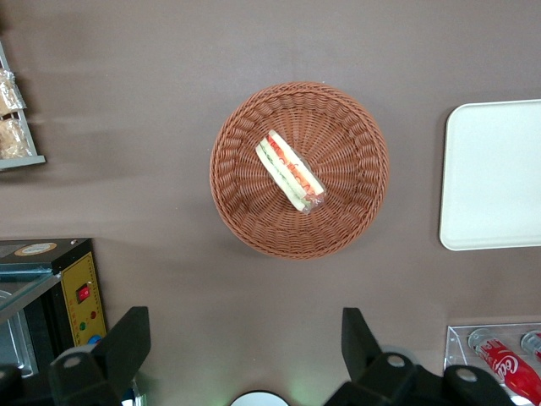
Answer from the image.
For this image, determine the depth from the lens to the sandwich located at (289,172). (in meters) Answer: 0.498 meters
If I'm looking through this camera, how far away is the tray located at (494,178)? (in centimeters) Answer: 58.9 centimeters
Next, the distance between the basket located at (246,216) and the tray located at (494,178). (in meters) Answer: 0.454 meters
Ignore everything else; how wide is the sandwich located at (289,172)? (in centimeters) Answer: 5.1 centimeters
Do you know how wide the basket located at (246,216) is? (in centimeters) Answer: 29.1 centimeters
